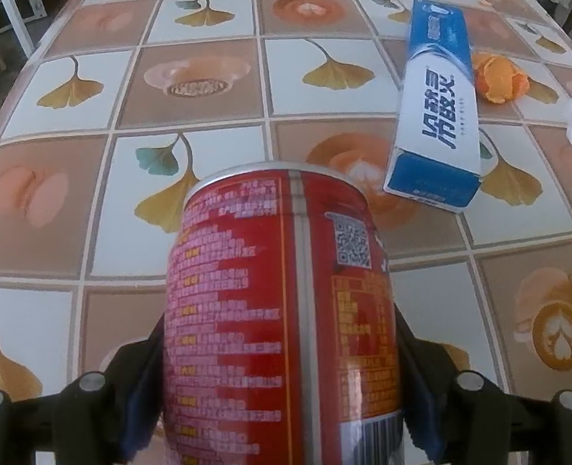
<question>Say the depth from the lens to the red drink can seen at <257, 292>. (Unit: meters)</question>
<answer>That's 0.074 m.</answer>
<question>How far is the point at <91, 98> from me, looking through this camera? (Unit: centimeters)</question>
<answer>It's 21.6 cm away.</answer>
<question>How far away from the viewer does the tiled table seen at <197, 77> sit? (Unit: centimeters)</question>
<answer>The tiled table seen at <197, 77> sits about 23.2 cm away.</answer>
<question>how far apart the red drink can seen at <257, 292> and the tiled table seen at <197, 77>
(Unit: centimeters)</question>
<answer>Best guess: 20.5 cm.</answer>
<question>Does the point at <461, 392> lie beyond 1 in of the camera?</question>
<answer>yes</answer>
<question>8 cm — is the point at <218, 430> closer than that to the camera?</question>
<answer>yes</answer>
